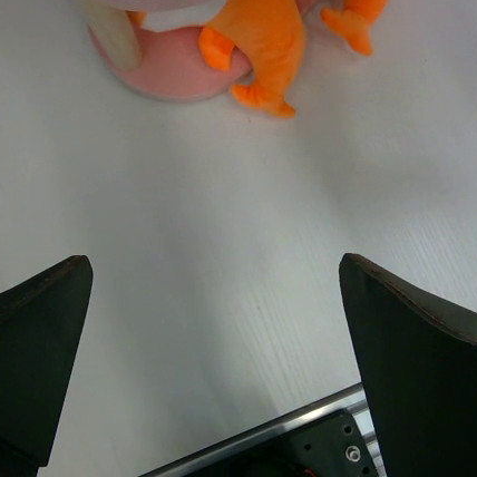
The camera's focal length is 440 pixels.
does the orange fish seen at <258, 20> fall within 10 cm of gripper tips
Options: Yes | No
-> No
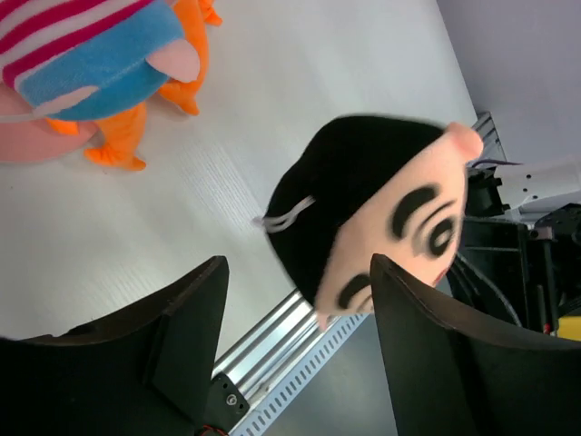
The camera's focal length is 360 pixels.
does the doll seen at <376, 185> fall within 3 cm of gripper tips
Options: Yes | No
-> No
